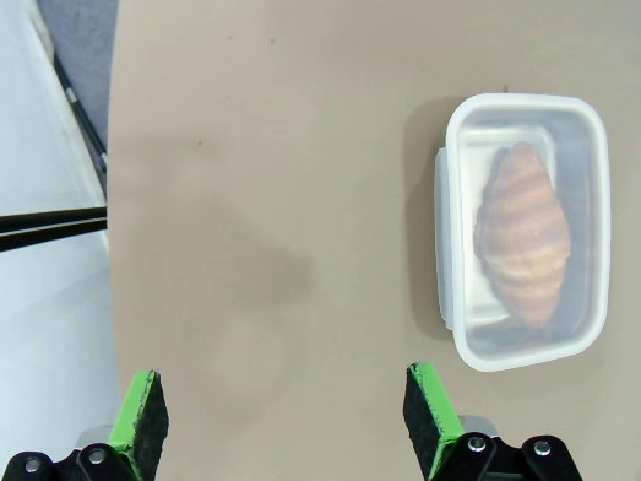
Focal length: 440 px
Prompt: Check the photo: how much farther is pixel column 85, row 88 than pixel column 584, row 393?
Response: 80.4 cm

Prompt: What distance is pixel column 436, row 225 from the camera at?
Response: 34.3 cm

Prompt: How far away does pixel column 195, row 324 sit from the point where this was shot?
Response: 34.6 cm

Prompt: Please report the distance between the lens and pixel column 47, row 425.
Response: 64.2 cm

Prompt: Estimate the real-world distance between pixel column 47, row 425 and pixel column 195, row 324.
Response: 55.2 cm

